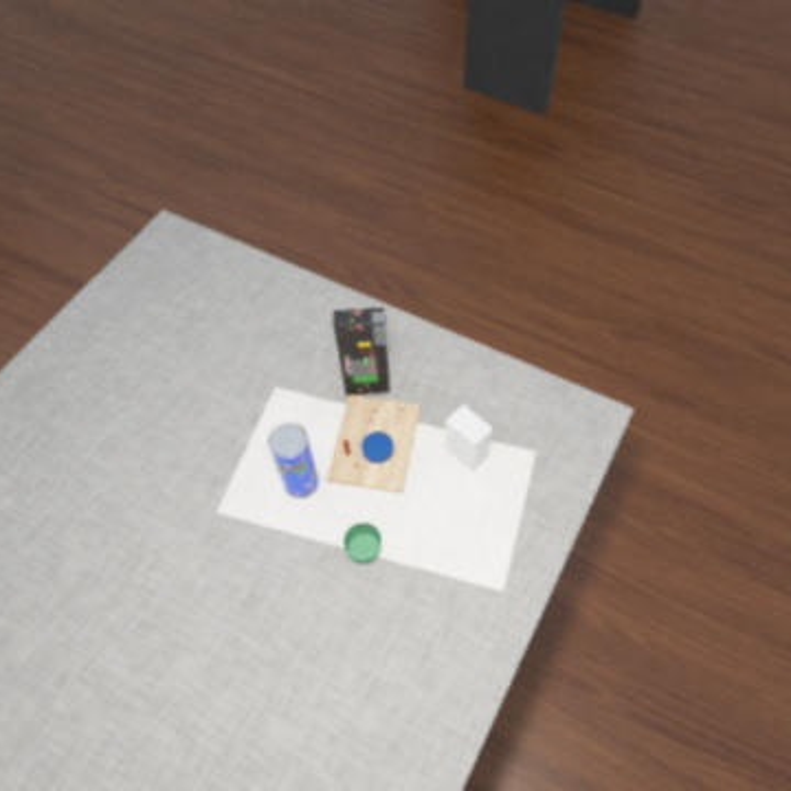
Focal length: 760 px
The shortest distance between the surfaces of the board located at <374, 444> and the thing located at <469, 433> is 0.05 m.
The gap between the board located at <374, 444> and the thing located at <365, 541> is 0.07 m.
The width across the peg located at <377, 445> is 0.05 m.
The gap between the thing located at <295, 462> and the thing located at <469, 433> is 0.19 m.
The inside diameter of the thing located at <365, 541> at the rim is 0.05 m.
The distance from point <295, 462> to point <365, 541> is 0.15 m.
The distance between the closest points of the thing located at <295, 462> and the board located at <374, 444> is 0.01 m.
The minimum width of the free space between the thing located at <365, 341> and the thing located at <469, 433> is 0.13 m.
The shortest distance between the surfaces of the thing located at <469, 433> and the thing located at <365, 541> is 0.16 m.
